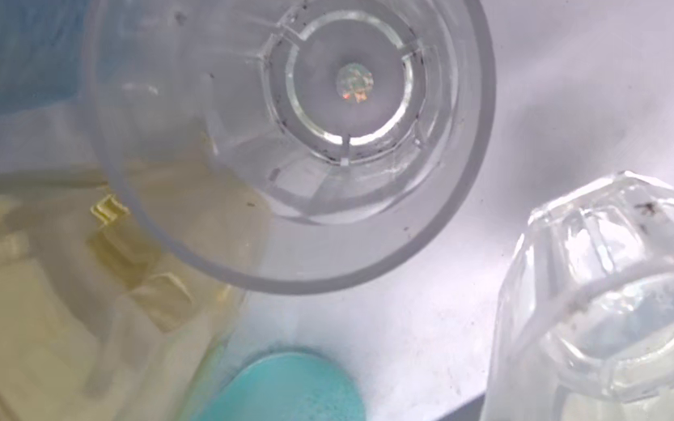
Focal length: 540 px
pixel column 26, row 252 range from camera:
10.9 cm
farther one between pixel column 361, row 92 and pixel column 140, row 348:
Pixel column 361, row 92
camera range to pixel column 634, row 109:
18.6 cm
